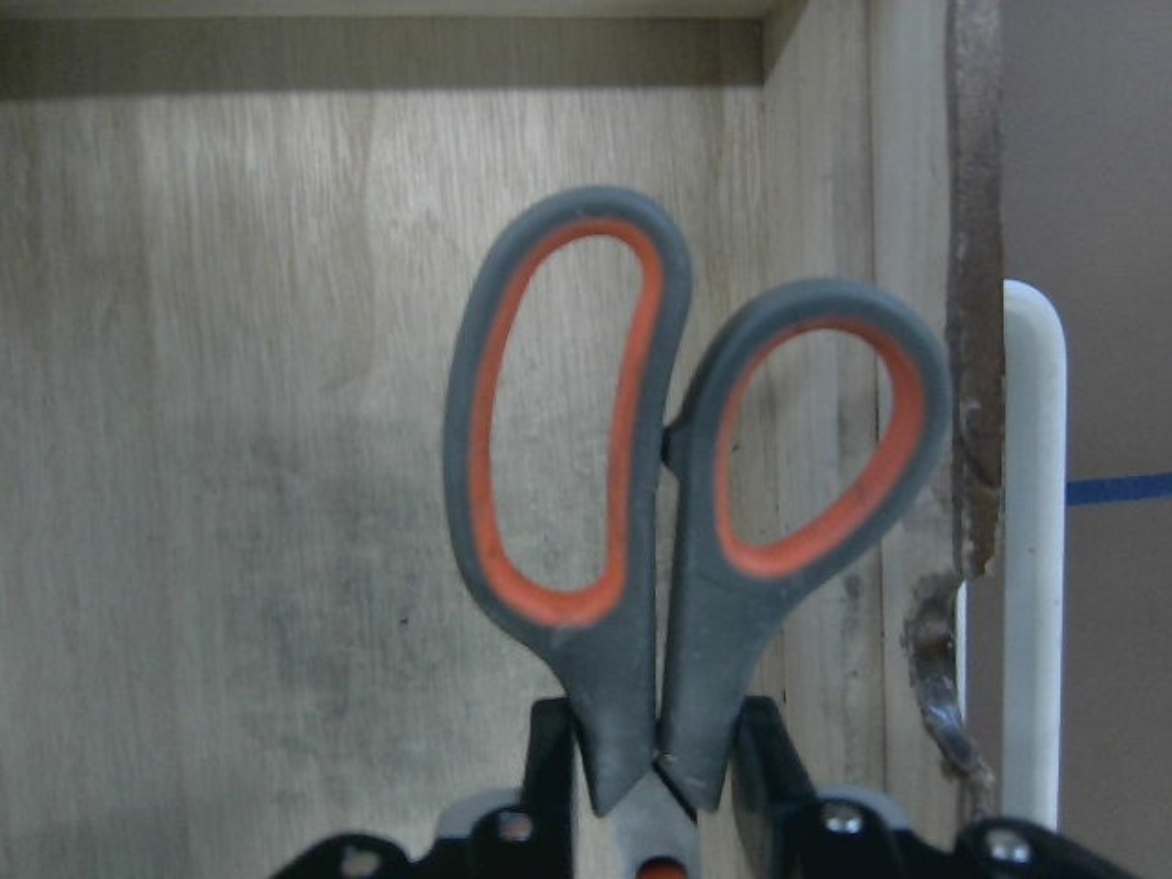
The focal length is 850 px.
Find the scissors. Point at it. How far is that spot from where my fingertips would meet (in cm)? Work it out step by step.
Where the fingertips would meet: pixel (653, 748), depth: about 16.0 cm
Scissors: pixel (652, 768), depth: about 14.8 cm
Ahead = object depth - fingertip depth = 14.8 - 16.0 = -1.2 cm
Right of the fingertips: about -0.1 cm
Down from the fingertips: about -0.1 cm
Straight-line distance = sqrt(ahead^2 + right^2 + down^2) = sqrt((-1.2)^2 + (-0.1)^2 + (-0.1)^2) = 1.2 cm
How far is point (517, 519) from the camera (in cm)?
21.8
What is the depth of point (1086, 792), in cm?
35.4
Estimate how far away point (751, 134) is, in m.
0.217
